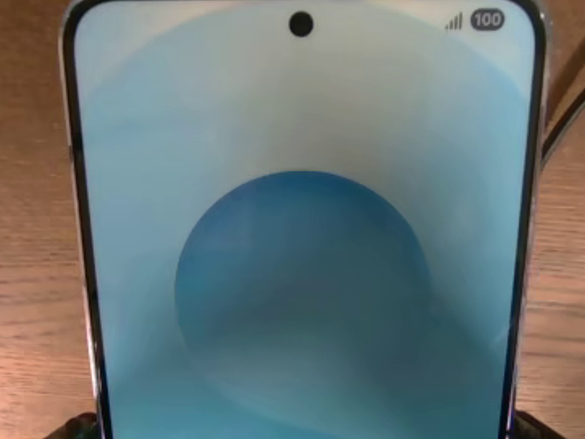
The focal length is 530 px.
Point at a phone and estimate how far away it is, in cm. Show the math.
Pixel: (305, 115)
Edge pixels: (84, 263), (524, 263)
Size in pixels = 524 - 84 = 440 px
True size ≈ 6.9 cm
Distance = focal length × true size / size in pixels = 530 × 6.9 / 440 = 8.3 cm
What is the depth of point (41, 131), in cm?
19.9
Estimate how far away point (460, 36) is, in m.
0.074
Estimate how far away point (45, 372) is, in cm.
23.4
